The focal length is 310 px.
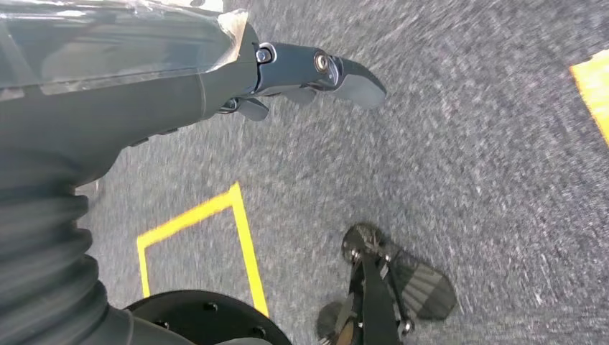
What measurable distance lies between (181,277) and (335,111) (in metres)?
0.487

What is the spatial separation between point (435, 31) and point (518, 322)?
0.386 m

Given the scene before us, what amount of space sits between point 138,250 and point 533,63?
858mm

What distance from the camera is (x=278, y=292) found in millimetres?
542

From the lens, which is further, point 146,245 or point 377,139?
point 146,245

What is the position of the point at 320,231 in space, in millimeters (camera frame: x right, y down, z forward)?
(26, 92, 507)

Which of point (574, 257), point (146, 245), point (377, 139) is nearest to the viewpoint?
point (574, 257)

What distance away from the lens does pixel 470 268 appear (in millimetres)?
391

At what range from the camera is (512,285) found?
367 mm

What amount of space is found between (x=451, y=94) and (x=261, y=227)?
1.239 feet

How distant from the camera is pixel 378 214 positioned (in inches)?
18.08

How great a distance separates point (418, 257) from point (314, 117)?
0.271 metres

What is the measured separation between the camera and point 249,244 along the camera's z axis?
58.5 cm

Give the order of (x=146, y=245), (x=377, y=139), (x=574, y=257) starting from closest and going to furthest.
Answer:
(x=574, y=257)
(x=377, y=139)
(x=146, y=245)

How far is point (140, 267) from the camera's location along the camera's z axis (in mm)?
759

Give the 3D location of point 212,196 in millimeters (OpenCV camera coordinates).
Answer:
(-191, 44, 645)

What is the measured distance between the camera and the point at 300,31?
553 millimetres

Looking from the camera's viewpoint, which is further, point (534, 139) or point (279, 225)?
point (279, 225)

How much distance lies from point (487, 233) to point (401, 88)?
8.98 inches

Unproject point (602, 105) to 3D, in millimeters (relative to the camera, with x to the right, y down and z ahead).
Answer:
(324, -76, 335)

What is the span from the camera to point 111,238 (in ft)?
2.752

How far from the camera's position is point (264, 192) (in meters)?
0.573

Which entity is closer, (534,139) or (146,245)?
(534,139)
